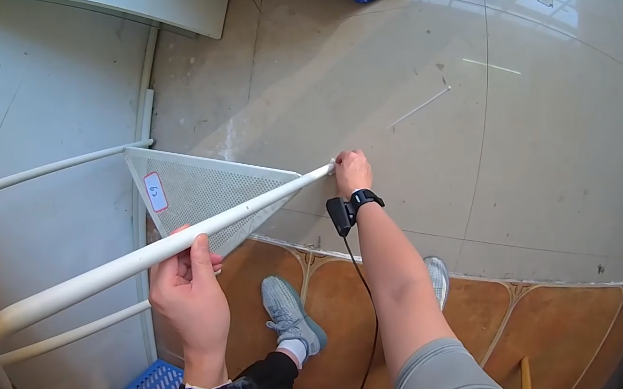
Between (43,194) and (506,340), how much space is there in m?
1.423

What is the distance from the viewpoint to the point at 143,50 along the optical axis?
0.731 m

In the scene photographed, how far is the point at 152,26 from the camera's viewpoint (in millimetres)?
718

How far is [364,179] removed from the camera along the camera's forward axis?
0.578 metres

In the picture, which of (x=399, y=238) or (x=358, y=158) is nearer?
(x=399, y=238)

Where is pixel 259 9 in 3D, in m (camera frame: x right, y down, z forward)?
(-0.132, -0.497, 0.670)

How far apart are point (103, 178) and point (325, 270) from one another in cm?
70.0

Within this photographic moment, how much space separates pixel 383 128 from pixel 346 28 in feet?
0.862

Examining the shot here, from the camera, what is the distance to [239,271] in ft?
2.623

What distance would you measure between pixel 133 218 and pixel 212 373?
77.2 cm

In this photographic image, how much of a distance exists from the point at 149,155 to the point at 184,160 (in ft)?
0.380

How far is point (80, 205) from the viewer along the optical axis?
2.273 feet

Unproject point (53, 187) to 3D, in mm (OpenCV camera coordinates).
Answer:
(-742, -5, 608)

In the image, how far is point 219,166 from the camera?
23.83 inches

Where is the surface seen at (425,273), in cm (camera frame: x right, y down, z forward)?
(14.9, 10.4, 35.2)

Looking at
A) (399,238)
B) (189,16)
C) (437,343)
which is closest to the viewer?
(437,343)

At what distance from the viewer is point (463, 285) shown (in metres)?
0.671

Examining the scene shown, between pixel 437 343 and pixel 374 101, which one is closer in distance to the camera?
pixel 437 343

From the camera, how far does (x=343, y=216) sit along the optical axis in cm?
52.7

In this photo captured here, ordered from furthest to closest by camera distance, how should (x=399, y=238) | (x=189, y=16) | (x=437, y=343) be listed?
(x=189, y=16), (x=399, y=238), (x=437, y=343)

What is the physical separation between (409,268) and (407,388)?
0.560ft

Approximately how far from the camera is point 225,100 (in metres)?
0.737
